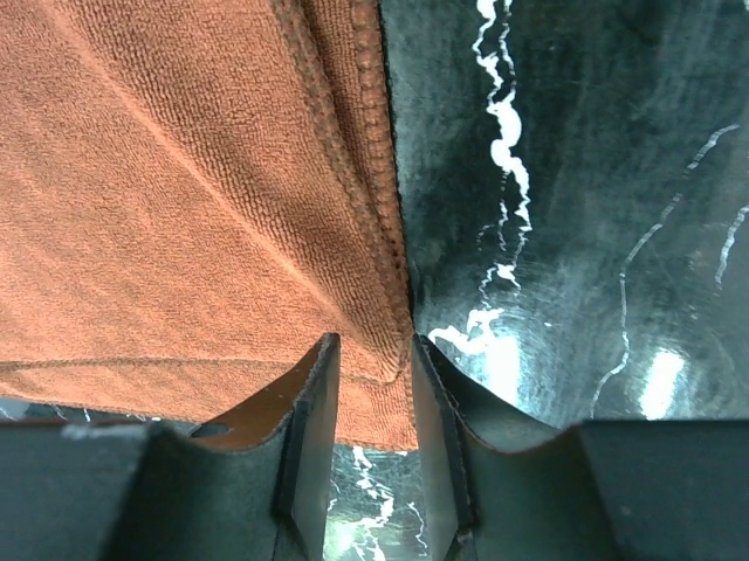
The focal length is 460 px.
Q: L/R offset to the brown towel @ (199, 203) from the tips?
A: 5.7 centimetres left.
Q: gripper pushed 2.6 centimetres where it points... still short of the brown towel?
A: Yes.
